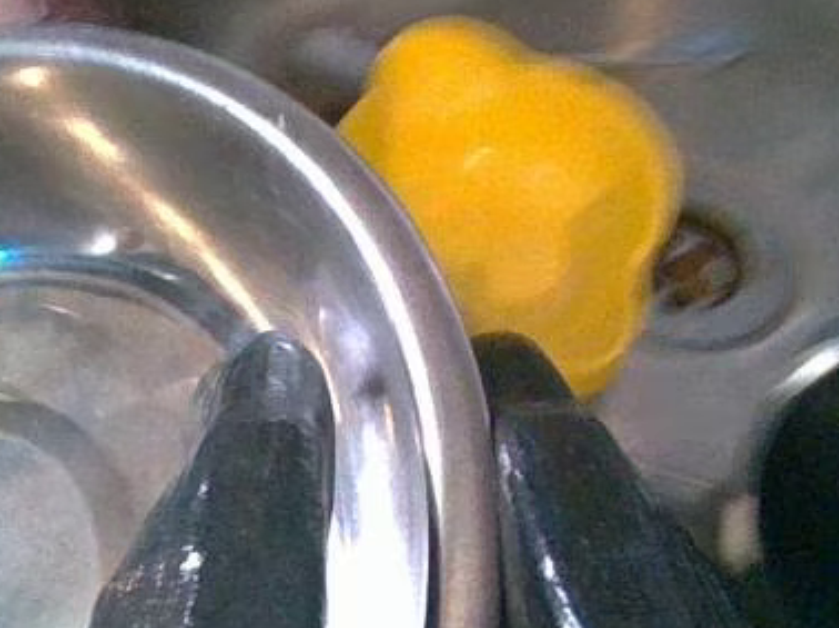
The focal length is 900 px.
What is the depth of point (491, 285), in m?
0.274
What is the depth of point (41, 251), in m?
0.148
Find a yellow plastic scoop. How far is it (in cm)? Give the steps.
Pixel: (536, 176)
Edges: (361, 101), (649, 268)
Apparent size = √((649 − 361)² + (268 − 101)²) = 333 px
Real size ≈ 11.0 cm
Distance = focal length × real size ÷ apparent size = 900 × 11.0 ÷ 333 = 29.7 cm
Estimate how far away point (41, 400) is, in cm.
14.4
